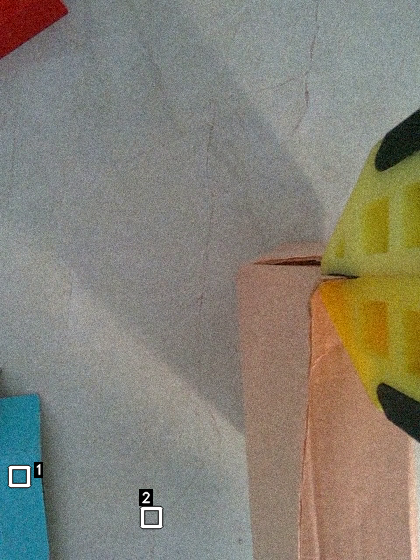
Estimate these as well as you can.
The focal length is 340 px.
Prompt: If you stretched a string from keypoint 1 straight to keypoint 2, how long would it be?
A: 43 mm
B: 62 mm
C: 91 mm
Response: C

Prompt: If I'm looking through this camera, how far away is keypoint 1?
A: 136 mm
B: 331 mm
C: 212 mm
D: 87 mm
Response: C

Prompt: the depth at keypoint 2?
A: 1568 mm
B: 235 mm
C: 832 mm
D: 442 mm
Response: B

